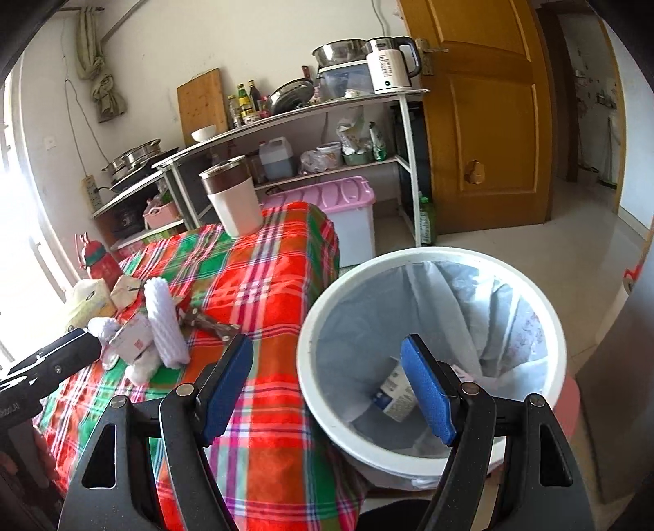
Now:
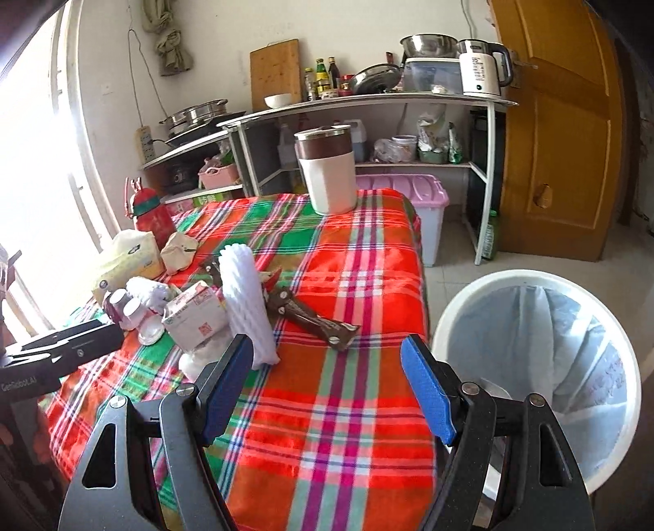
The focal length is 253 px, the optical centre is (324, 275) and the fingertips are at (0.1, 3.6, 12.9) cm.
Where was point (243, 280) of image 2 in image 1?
[159, 305]
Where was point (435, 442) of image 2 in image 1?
[305, 411]
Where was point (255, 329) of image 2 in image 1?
[168, 339]
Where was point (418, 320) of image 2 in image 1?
[295, 313]
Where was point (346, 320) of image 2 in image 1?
[238, 322]
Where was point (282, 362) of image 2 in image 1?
[193, 361]
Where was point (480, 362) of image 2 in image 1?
[384, 342]
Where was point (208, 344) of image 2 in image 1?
[143, 355]
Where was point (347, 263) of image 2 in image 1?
[245, 277]
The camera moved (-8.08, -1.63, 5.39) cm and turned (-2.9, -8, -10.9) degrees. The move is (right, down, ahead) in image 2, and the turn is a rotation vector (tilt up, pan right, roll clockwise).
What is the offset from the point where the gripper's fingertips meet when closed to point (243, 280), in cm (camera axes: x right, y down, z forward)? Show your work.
Match in image 1: (159, 305)
Lens distortion: too large to triangulate
Depth ≈ 19.9 cm
Right of the camera ≈ -6.7 cm
Down from the camera ≈ 0.4 cm
Offset = (right, down, depth) - fingertips = (-6.7, 0.4, 19.9) - (0.1, 3.6, 12.9) = (-6.8, -3.2, 7.0) cm
Between the fingers? no
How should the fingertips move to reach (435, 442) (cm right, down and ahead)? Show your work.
Match in image 1: (305, 411)
Lens distortion: too large to triangulate
Depth ≈ 12.5 cm
Right of the camera ≈ 7.2 cm
Down from the camera ≈ 10.9 cm
Offset = (right, down, depth) - fingertips = (7.2, 10.9, 12.5) - (0.1, 3.6, 12.9) = (7.1, 7.3, -0.4) cm
Between the fingers? no
